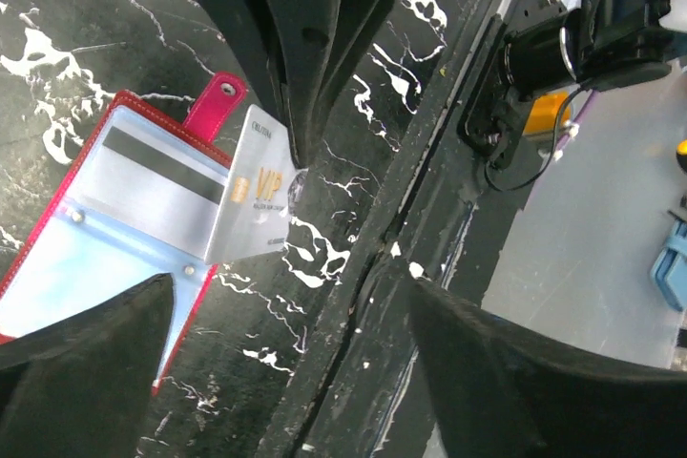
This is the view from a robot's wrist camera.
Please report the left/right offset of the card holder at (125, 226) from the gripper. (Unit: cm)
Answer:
10 cm to the left, roughly.
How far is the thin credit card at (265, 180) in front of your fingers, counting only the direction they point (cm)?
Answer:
I'd say 3 cm.
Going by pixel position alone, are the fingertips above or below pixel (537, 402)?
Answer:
The fingertips appear above pixel (537, 402) in the picture.
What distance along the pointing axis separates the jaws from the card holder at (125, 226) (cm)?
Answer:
8 cm forward.
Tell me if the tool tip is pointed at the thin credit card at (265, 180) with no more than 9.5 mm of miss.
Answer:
no
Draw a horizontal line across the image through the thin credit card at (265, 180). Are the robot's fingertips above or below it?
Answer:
In the image, the robot's fingertips are below the thin credit card at (265, 180).
